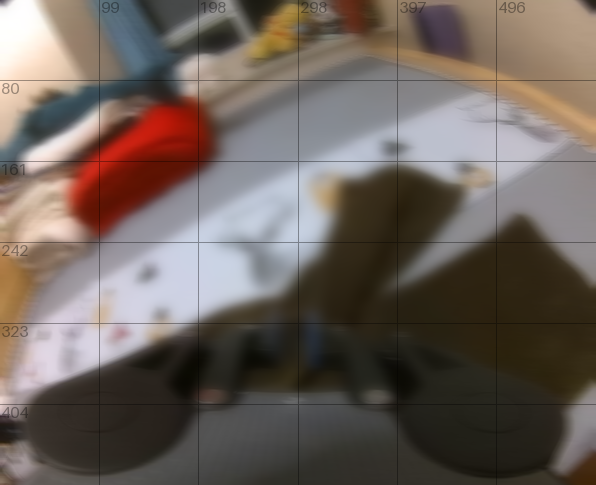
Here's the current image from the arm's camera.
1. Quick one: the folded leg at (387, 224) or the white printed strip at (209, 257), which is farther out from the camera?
white printed strip
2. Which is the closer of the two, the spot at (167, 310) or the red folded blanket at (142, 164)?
spot at (167, 310)
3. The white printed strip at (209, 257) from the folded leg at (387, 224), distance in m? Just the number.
0.339
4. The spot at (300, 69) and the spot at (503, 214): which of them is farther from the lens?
spot at (300, 69)
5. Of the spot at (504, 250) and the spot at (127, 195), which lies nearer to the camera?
spot at (504, 250)
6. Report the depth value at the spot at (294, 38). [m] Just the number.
1.136
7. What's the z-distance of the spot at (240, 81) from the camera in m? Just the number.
1.136
